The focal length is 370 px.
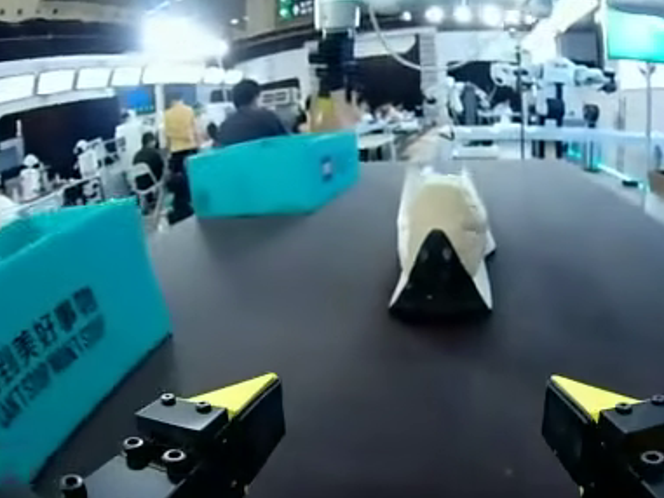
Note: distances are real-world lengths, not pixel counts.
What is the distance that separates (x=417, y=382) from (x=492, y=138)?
2428mm

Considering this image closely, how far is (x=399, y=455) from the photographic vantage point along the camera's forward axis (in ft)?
0.625

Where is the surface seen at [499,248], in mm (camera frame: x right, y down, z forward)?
(217, -1, 445)

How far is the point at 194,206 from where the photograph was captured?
2.656 feet

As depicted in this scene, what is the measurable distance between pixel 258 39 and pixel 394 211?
288.33 inches

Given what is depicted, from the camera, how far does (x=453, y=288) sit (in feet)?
0.962

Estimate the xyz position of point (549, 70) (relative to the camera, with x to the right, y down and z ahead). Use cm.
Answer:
(175.9, -154.0, 244.5)

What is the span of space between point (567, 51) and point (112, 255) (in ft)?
21.848

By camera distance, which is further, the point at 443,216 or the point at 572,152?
the point at 572,152

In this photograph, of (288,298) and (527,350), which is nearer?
(527,350)

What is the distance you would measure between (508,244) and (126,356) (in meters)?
0.467

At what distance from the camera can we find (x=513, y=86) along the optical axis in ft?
7.933

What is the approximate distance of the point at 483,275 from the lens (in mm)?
325

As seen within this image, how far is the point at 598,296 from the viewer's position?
29.2 centimetres

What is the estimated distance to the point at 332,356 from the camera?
29.3 centimetres

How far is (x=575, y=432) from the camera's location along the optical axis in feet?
0.232

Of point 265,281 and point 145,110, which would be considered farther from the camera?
point 145,110

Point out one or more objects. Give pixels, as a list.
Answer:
- teal wall [21,338]
